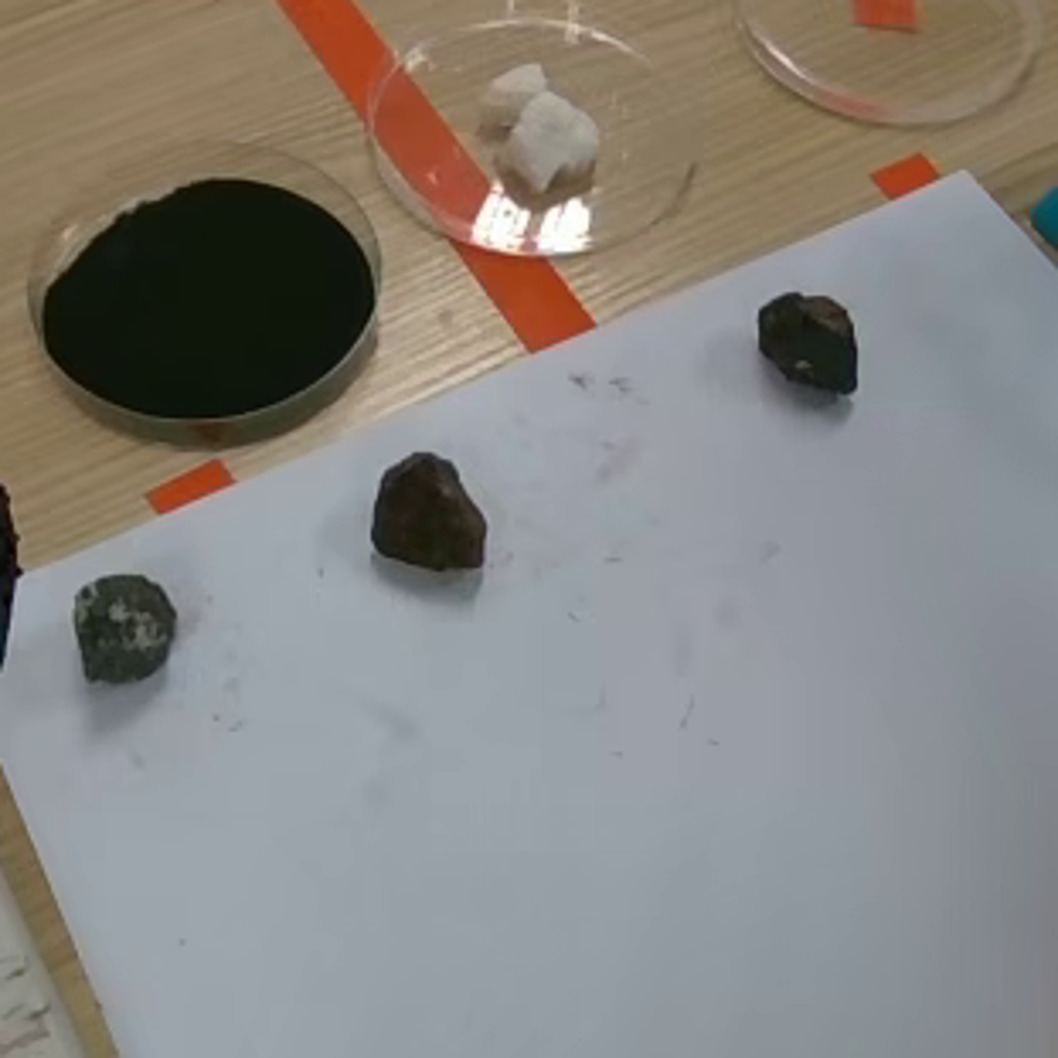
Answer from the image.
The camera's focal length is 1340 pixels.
depth of the dark rock at pixel 426,522
I need it in inches. Answer in JSON. Answer: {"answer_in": 11.8}
Width of the dark rock at pixel 426,522 please. I need it in inches. Answer in JSON. Answer: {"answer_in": 0.9}
What's the range from the camera to the petri dish at pixel 875,5? I need it in inches. Answer in JSON. Answer: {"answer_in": 16.1}
